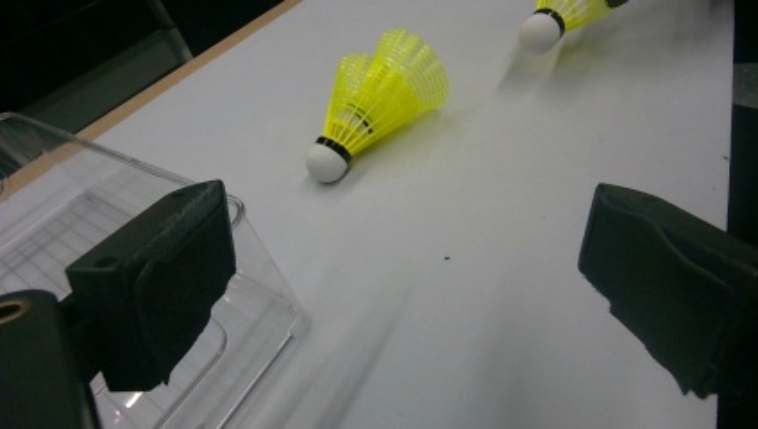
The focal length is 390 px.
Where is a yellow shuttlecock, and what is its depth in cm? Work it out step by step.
Pixel: (390, 84)
Opposite edges: (338, 65), (386, 132)
Span in pixels = sqrt((386 - 338)^2 + (132 - 65)^2) = 82 px
True span: about 5.6 cm
Distance = focal length * true span / span in pixels = 390 * 5.6 / 82 = 26.6 cm
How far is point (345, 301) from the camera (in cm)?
19.2
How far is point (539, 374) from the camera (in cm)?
15.0
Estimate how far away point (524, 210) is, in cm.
20.9
